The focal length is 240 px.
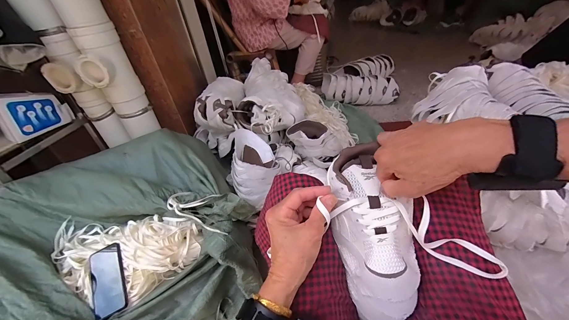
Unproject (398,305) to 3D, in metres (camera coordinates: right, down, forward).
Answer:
(0.144, 0.184, 0.308)

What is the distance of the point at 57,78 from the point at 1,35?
0.202 metres

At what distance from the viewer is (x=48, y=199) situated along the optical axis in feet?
2.143

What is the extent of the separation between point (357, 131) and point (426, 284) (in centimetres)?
85.9

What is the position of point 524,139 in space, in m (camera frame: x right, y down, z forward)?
(0.195, -0.017, 0.198)

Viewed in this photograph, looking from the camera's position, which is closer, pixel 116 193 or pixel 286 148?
pixel 116 193

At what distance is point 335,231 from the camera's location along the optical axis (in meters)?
0.369

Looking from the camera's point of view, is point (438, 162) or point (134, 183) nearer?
point (438, 162)

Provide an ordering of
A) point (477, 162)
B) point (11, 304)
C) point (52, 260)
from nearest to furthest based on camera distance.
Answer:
point (477, 162) < point (11, 304) < point (52, 260)

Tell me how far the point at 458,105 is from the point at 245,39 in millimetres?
1053

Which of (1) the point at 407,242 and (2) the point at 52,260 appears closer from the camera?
(1) the point at 407,242

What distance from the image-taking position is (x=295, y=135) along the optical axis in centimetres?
83.9

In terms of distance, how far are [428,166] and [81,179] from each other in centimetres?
86.1

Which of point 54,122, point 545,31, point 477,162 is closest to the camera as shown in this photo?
point 477,162

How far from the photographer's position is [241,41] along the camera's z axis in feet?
4.286

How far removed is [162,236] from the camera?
0.605 meters

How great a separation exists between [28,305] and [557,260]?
130.9cm

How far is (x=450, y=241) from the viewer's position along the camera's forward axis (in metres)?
0.329

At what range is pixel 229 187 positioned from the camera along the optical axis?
2.513 feet

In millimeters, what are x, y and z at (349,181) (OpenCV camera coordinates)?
(93, 31, 348)

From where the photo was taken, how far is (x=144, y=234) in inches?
23.39

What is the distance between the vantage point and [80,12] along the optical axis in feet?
2.134

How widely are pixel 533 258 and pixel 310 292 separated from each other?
766 millimetres
